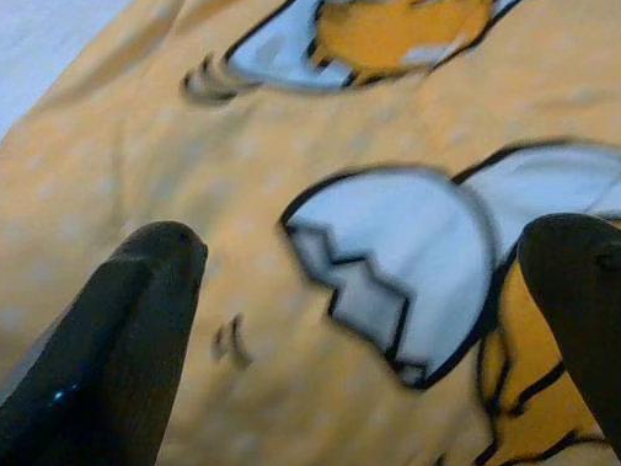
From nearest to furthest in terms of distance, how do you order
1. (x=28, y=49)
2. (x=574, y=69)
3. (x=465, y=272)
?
(x=465, y=272)
(x=574, y=69)
(x=28, y=49)

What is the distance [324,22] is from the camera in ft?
1.143

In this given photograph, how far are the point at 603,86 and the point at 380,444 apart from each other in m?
0.237

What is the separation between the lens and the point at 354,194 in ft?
0.856

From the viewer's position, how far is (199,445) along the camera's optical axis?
27.9cm

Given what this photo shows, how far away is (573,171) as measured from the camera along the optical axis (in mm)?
251

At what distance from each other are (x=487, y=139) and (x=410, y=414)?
151mm

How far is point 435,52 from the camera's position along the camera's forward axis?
33.2cm

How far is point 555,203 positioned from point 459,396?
10.5 cm

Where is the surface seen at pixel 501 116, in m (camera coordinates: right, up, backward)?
(0.109, 0.067, -0.282)

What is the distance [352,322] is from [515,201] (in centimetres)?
10.2

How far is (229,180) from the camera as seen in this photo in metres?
0.272

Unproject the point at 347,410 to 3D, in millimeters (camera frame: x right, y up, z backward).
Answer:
(18, -88, -253)

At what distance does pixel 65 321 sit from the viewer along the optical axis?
0.068 metres

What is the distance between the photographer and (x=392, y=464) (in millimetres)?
265

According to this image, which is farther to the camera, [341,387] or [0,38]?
[0,38]

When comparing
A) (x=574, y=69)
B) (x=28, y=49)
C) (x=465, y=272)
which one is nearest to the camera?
(x=465, y=272)

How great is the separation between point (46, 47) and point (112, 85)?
0.737ft

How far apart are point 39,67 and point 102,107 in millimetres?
208

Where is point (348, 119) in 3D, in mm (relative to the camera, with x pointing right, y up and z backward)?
(22, 66, -292)

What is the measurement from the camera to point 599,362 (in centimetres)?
8.2

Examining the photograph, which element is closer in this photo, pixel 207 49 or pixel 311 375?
pixel 311 375

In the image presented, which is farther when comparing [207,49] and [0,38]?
[0,38]
